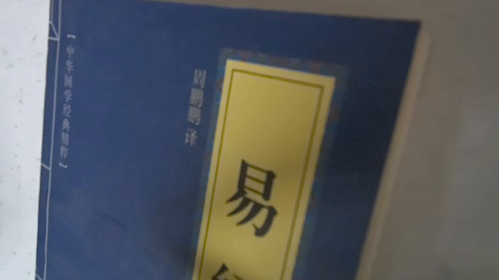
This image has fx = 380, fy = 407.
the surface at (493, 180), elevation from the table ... 0.000 metres
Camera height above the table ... 0.100 metres
